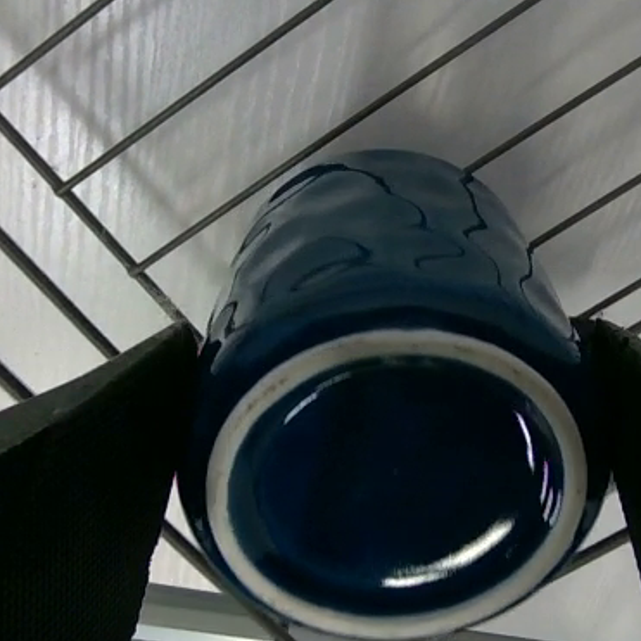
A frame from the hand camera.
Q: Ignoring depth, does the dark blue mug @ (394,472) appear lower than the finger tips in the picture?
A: yes
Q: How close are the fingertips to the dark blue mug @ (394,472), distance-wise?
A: 0.037 metres
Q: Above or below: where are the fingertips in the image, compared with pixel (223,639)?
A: above
